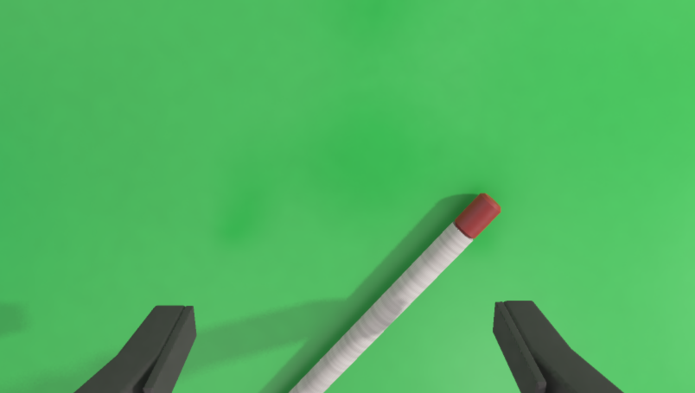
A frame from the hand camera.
Pixel (302, 280) and the pen seen at (397, 298) sit about 0.03 m from each other.
Seen from the camera, pixel (282, 174) lies at a depth of 0.18 m.
From the lens, the pen seen at (397, 298) is about 0.18 m away.
Pixel (196, 339) lies at roughly 0.20 m from the camera.
The range from the camera to pixel (312, 221) is 0.19 m.
In camera coordinates, pixel (302, 280) has a depth of 0.19 m.
Pixel (39, 272) appears at a camera distance of 0.20 m.
